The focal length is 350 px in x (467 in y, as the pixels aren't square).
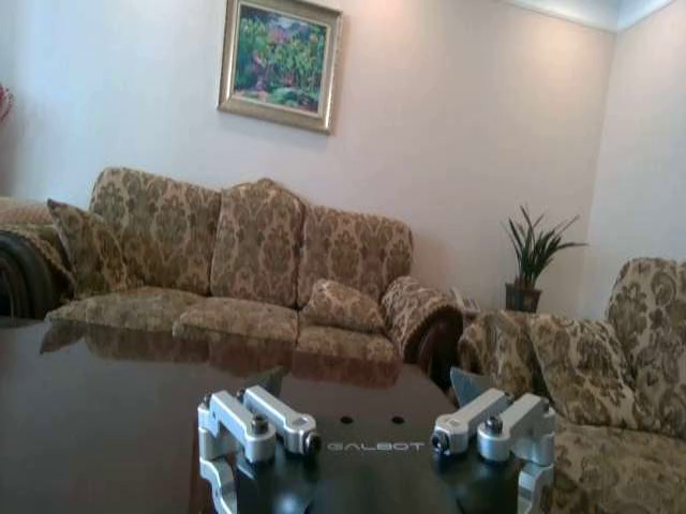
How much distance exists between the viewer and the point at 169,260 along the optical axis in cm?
214.7

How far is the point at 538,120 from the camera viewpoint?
2.779m

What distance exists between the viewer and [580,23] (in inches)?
109.65

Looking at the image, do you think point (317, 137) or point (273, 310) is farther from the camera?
point (317, 137)

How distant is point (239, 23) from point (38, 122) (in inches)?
56.62

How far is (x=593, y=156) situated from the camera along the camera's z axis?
285.5 cm

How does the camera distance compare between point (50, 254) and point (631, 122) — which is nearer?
point (50, 254)

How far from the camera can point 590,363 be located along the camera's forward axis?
1388 millimetres

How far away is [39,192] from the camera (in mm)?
2347

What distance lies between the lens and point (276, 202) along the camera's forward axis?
230.0 cm

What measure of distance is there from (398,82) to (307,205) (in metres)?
0.975

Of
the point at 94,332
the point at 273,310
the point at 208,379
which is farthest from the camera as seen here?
the point at 273,310

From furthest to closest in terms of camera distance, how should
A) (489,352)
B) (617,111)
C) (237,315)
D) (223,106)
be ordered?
1. (617,111)
2. (223,106)
3. (237,315)
4. (489,352)

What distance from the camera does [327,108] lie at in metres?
2.553

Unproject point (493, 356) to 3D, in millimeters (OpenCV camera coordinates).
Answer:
(655, 313, 1535)

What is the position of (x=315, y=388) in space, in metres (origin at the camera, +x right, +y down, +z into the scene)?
(-0.090, 0.286, 1.051)

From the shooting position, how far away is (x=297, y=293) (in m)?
2.272

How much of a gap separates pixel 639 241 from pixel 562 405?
6.005 ft

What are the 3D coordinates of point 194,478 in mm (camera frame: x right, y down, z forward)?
(-273, 294, 626)

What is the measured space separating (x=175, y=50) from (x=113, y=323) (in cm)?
157.7

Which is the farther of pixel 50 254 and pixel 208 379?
pixel 50 254

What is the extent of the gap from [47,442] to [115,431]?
0.344ft

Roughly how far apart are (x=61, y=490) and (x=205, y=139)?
7.222ft
